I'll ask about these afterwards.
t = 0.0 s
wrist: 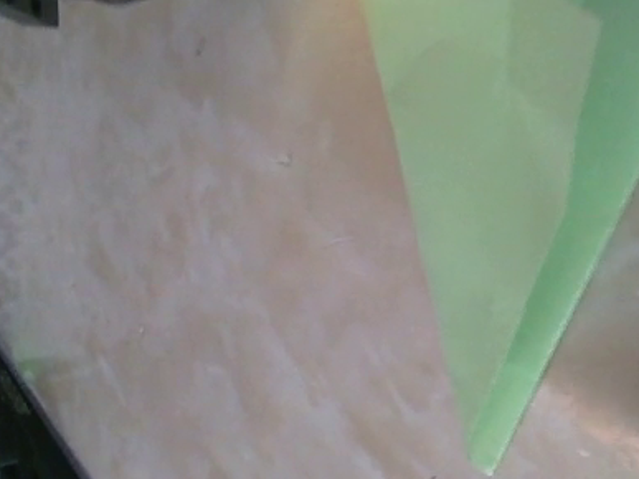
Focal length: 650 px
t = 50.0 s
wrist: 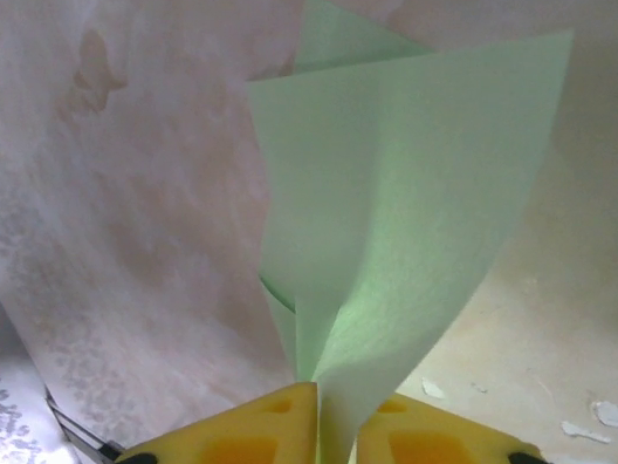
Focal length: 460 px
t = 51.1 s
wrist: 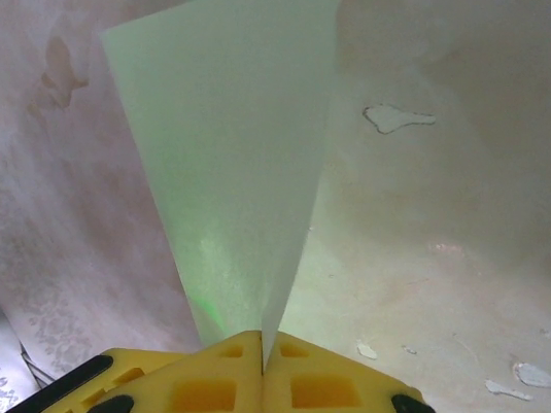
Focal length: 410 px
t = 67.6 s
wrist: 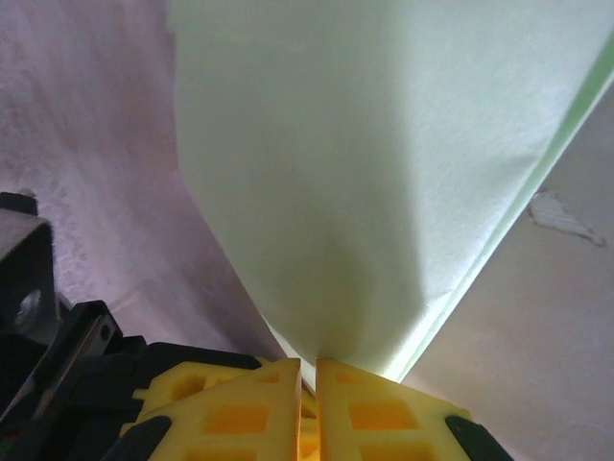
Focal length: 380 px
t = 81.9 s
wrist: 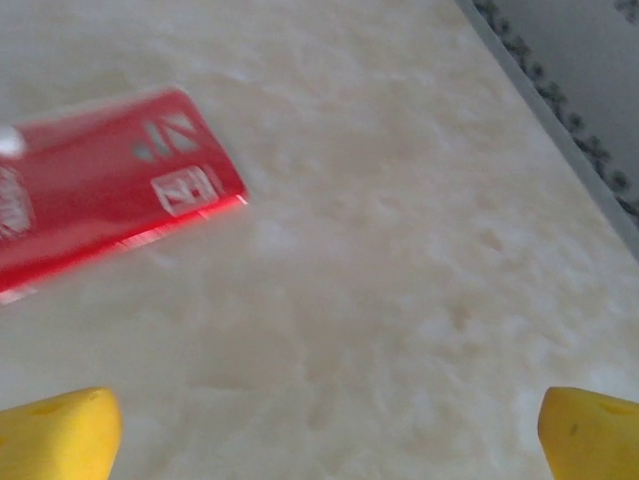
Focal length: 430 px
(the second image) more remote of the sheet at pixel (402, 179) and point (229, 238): Point (229, 238).
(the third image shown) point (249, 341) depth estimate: 3.3 inches.
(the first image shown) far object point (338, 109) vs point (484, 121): Point (338, 109).
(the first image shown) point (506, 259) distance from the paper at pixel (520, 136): 1.0 inches.
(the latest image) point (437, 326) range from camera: 7.4 inches.
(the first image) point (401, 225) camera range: 6.0 inches.
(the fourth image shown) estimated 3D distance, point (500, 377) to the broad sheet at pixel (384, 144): 2.2 inches.
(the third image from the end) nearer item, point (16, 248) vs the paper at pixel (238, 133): The paper at pixel (238, 133).
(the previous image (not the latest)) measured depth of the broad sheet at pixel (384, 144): 3.1 inches.
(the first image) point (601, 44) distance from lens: 4.5 inches.
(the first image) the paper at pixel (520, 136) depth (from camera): 5.0 inches.
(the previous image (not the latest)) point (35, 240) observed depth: 3.4 inches.
